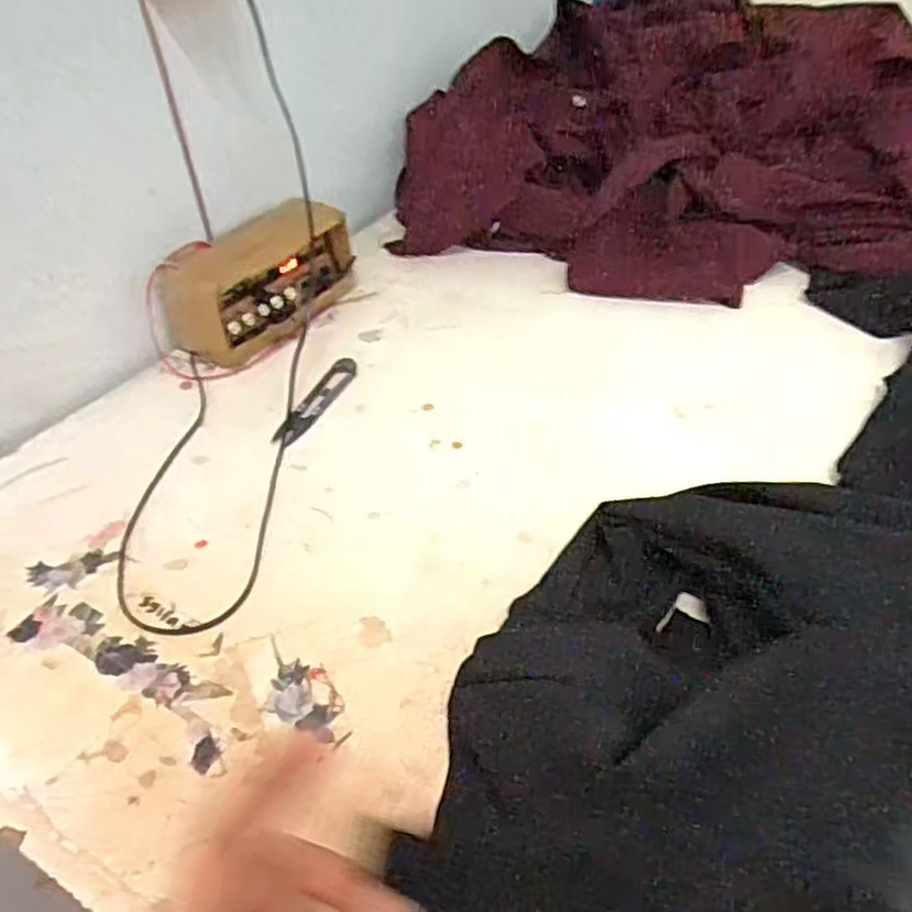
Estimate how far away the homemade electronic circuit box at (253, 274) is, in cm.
71.2
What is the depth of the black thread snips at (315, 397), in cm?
64.3
